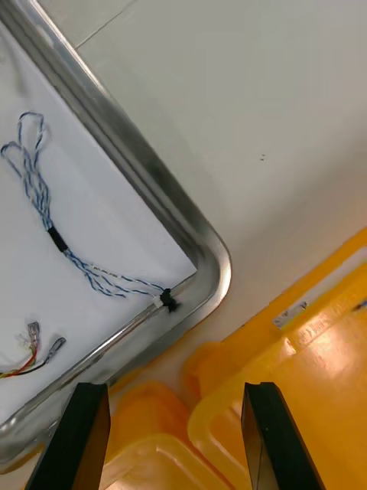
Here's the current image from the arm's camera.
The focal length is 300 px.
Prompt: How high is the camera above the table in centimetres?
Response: 23.2

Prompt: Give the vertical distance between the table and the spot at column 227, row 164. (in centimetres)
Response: 0.0

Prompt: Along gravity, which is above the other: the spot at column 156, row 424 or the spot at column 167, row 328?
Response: spot at column 156, row 424

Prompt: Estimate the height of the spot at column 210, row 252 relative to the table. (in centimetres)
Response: 2.8

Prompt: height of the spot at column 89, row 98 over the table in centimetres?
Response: 3.1

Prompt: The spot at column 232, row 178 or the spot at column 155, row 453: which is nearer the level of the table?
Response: spot at column 232, row 178

